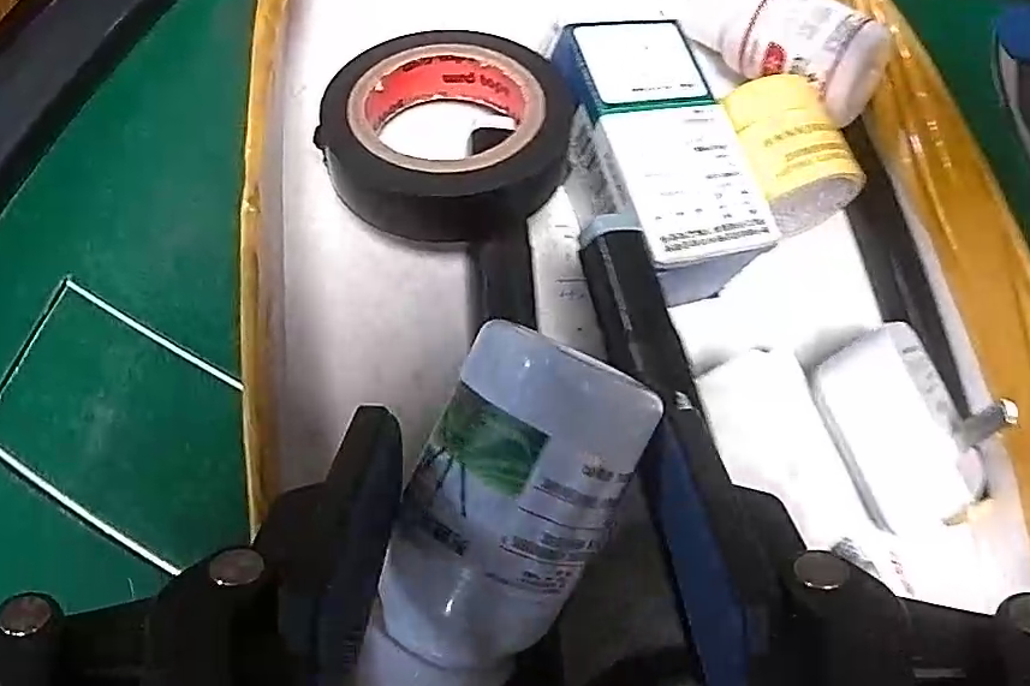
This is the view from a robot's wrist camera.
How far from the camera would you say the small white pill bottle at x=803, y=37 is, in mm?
198 mm
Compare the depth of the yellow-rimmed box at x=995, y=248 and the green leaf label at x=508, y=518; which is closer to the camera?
the green leaf label
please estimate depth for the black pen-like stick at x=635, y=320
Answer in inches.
5.7 in
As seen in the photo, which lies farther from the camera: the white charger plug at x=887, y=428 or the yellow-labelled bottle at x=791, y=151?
the yellow-labelled bottle
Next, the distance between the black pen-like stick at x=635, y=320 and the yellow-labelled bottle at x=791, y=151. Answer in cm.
6.5 cm
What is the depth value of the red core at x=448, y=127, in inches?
7.6 in
